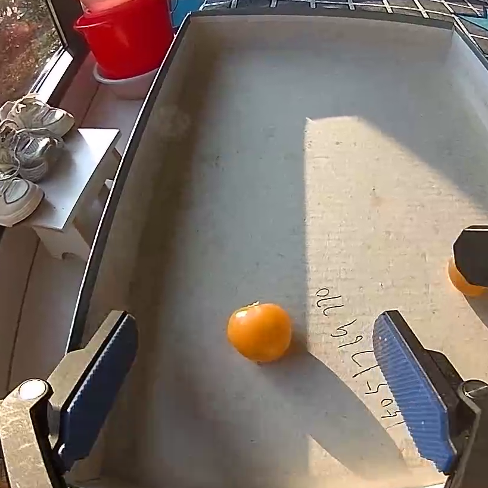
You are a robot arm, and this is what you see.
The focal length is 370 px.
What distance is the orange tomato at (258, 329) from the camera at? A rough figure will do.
about 12 centimetres
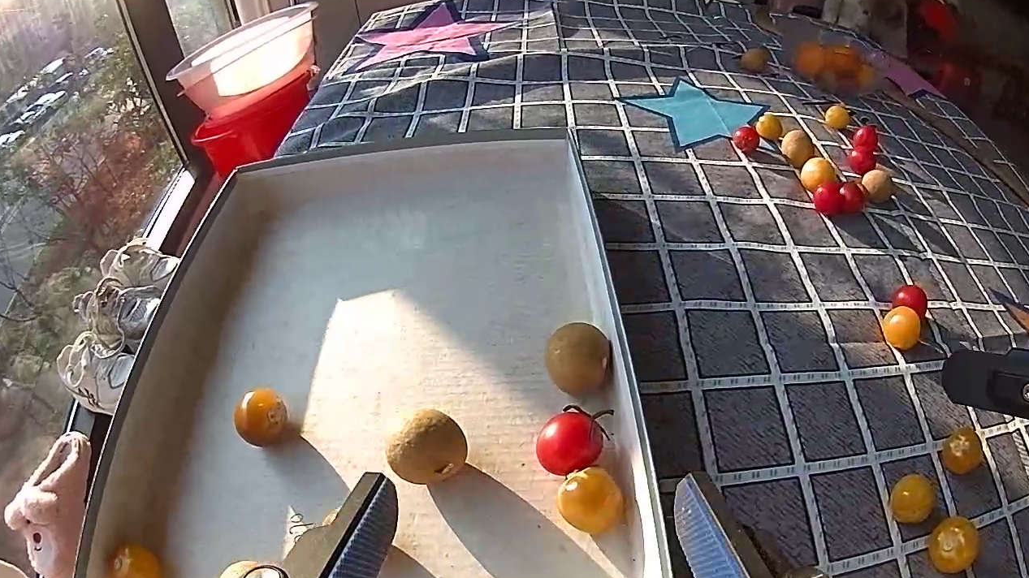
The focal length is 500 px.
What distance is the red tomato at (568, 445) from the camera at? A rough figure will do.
about 17 centimetres
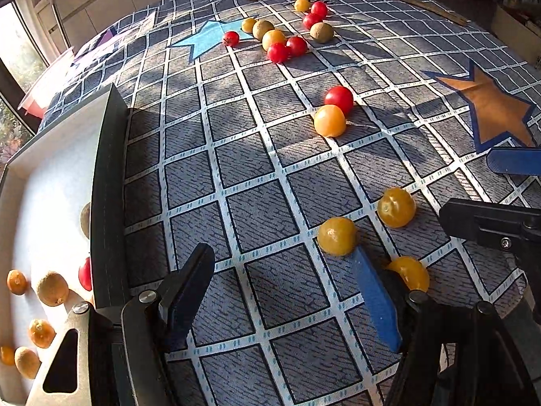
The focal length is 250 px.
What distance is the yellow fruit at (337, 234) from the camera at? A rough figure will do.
about 12 centimetres
